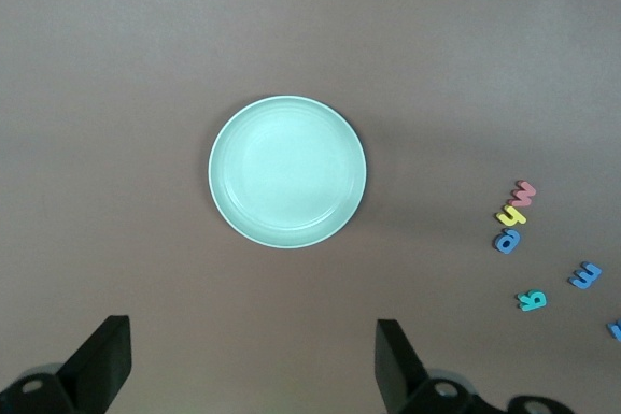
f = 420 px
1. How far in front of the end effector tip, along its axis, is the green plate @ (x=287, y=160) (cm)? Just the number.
38.9
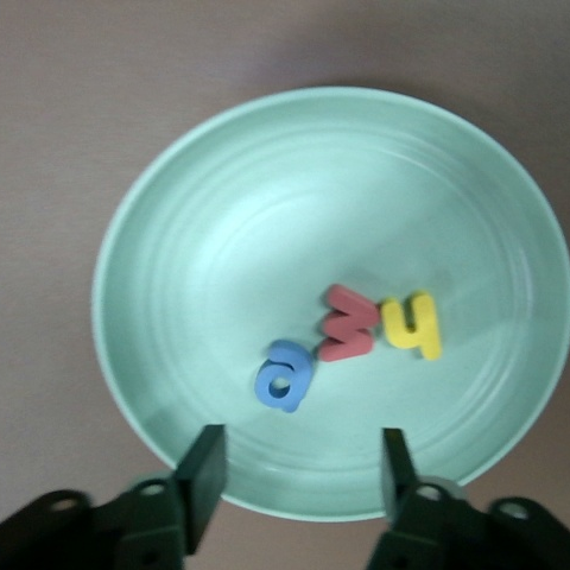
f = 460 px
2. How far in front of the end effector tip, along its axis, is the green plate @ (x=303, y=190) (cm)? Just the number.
3.8
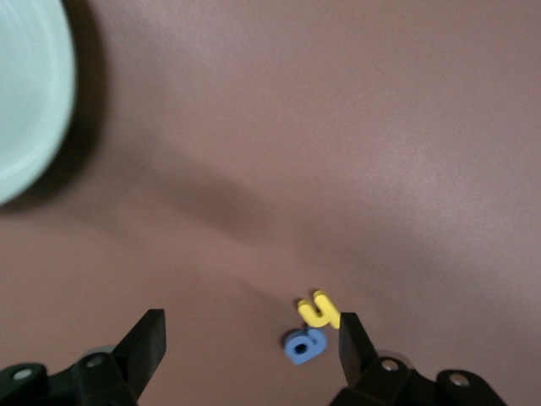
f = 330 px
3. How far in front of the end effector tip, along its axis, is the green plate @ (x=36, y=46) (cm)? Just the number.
4.9
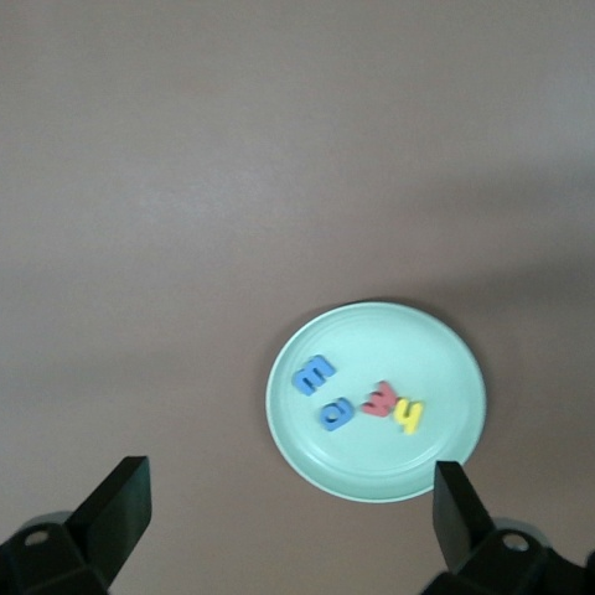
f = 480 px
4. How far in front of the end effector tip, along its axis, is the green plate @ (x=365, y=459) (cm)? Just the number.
30.5
